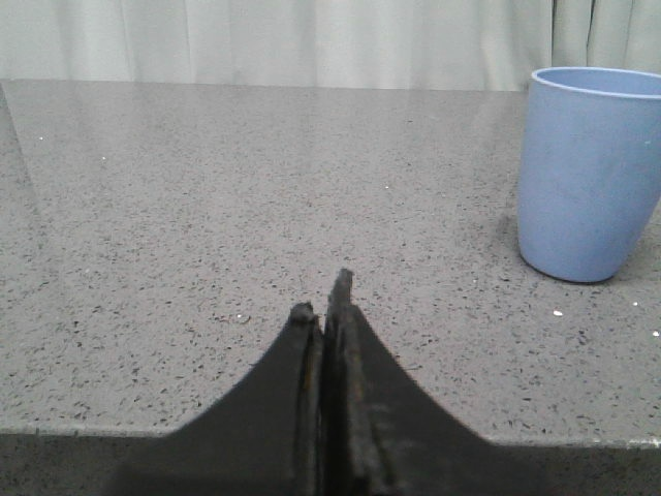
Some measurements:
Between pixel <621, 436> and pixel <498, 34>, the one that lies farther from the camera is pixel <498, 34>.
Between pixel <264, 334> and pixel <134, 25>, the object deeper in the scene is pixel <134, 25>.
The z-distance from the camera to pixel <172, 283> is 10.8 inches.
Looking through the camera, pixel <411, 280> is about 11.1 inches away.
